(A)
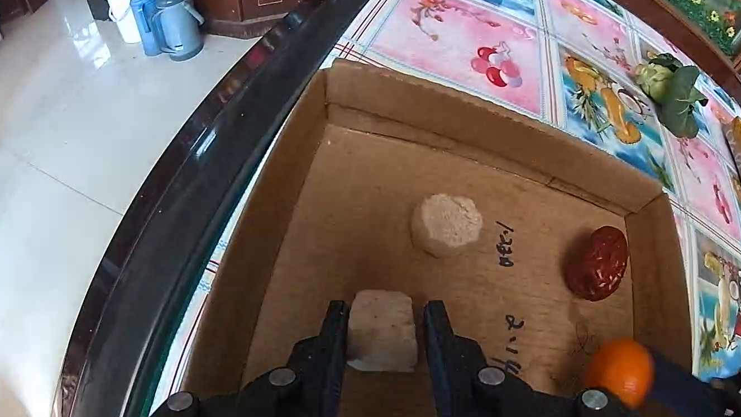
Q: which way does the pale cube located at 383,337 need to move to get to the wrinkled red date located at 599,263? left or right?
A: right
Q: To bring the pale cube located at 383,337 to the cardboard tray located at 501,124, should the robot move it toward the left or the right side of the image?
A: right
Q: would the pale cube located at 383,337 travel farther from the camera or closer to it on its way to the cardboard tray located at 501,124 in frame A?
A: farther
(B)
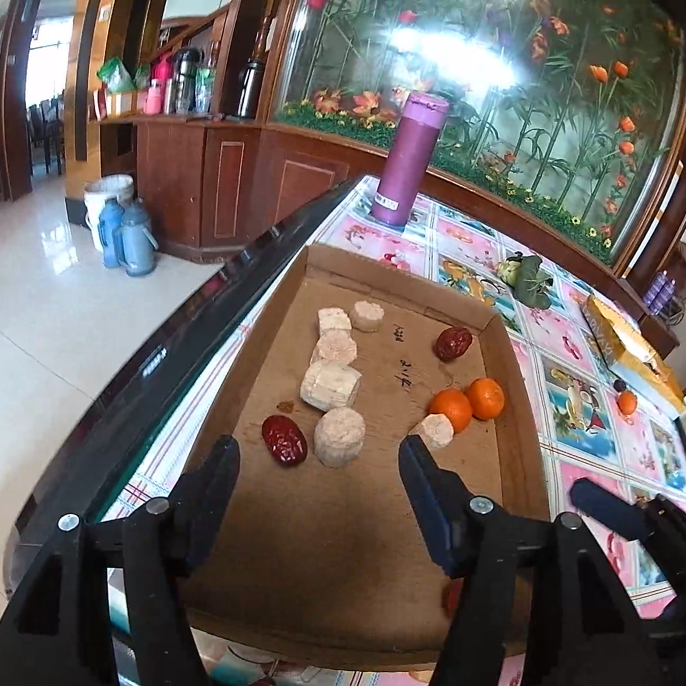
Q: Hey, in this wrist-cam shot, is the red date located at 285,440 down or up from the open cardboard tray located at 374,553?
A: up
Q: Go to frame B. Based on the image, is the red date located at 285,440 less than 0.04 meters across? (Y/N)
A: Y
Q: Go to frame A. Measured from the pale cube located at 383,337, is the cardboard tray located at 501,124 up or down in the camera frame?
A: up
